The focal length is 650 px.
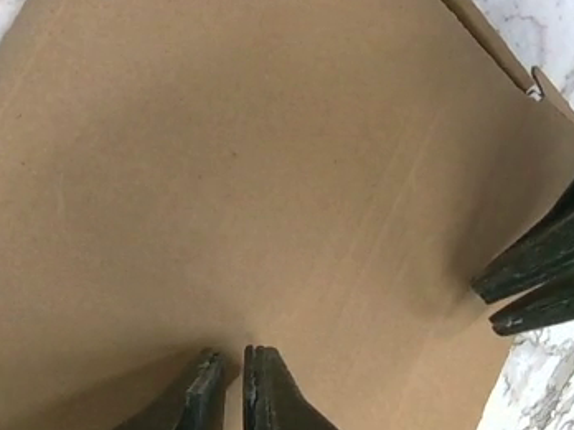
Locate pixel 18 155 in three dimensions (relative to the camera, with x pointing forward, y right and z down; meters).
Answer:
(0.126, -0.052, -0.012)

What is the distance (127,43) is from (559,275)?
4.67 inches

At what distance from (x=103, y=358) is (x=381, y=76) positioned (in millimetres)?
98

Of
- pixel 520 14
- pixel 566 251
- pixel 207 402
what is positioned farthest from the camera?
pixel 520 14

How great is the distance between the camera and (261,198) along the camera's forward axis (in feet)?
0.506

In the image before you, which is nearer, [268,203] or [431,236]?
[268,203]

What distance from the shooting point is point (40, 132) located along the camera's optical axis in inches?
5.02

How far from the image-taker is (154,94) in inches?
5.48

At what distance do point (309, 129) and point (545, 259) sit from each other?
6.5 cm

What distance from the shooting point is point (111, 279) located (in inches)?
5.38

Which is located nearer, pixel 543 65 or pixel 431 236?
pixel 431 236

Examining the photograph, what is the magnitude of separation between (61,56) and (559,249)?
11.7cm

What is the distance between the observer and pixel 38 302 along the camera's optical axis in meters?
0.129

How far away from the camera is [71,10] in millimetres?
130

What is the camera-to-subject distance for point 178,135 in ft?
0.468

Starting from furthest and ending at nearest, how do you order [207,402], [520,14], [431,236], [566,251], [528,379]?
[528,379]
[520,14]
[431,236]
[566,251]
[207,402]

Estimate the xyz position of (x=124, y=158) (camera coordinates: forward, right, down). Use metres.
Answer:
(0.137, -0.034, -0.012)

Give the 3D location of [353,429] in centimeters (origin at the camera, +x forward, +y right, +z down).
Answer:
(17.3, 1.8, 5.9)

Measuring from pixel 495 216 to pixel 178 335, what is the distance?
0.334ft

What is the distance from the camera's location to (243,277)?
15.3cm

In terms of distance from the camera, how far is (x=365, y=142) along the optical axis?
16.8cm

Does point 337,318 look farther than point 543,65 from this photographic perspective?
No
